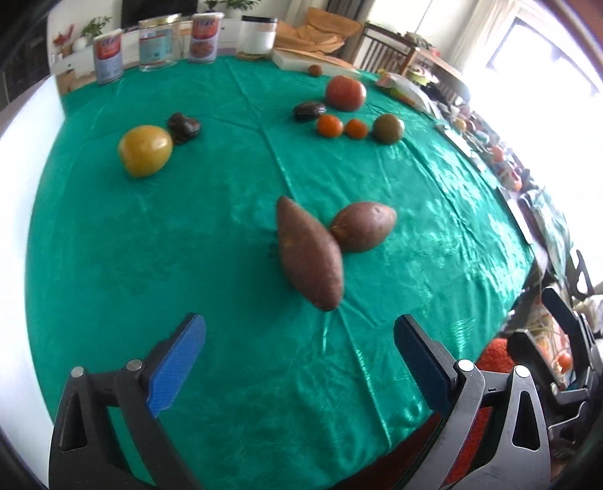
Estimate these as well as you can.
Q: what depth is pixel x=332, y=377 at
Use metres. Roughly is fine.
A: ~0.14 m
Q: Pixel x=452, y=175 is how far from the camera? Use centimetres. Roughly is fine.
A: ~33 cm
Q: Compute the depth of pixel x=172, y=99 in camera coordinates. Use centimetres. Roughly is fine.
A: ~25 cm
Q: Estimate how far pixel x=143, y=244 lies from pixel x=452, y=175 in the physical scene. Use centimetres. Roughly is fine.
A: ~45 cm
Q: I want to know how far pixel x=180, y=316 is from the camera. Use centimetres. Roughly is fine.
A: ~13 cm
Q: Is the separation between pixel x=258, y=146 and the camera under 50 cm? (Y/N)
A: Y
